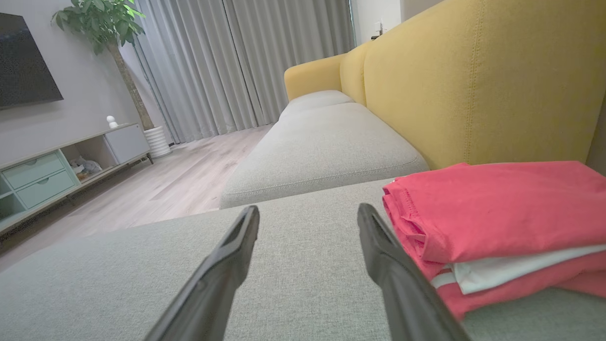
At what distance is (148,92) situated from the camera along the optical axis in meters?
3.59

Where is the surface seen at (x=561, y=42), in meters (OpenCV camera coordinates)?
(0.466, -0.232, 0.430)

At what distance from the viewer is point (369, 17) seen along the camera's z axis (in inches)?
91.62

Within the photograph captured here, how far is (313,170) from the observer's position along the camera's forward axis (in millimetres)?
613

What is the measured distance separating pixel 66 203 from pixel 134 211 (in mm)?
1131

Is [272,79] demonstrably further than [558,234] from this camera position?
Yes

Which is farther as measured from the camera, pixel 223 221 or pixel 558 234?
pixel 223 221

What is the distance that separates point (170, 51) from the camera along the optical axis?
3451mm

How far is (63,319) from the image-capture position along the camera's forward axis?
0.816 feet

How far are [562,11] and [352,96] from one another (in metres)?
1.53

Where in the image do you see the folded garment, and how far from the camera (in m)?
(503,217), 0.183 m

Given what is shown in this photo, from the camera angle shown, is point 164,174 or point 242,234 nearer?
point 242,234

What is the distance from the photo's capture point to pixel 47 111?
212.7 cm

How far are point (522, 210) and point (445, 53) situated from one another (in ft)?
1.57

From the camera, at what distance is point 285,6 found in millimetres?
3235

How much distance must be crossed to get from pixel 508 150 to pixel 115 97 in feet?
11.99

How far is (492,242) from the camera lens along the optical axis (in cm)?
16.7

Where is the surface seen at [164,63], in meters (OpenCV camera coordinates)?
(-1.931, -1.479, 3.505)

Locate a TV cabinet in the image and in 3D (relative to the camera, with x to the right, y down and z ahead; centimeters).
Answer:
(61, 168), at (-186.7, -1.9, 184.2)
